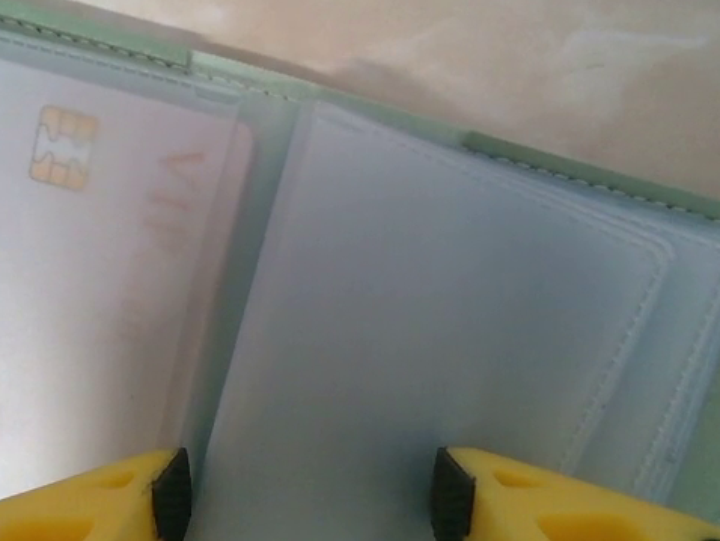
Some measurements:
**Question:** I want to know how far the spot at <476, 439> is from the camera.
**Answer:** 9.1 cm

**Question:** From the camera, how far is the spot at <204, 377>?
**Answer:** 8.9 cm

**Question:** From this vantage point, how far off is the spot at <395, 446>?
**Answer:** 9.0 cm

